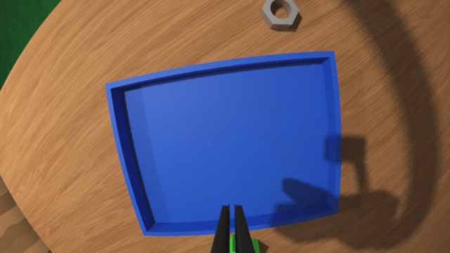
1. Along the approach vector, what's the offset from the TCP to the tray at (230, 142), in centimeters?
Roughly 14.1 centimeters.
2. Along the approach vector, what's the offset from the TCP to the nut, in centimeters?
Roughly 12.2 centimeters.
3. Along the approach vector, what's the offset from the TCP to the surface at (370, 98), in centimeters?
Roughly 14.3 centimeters.
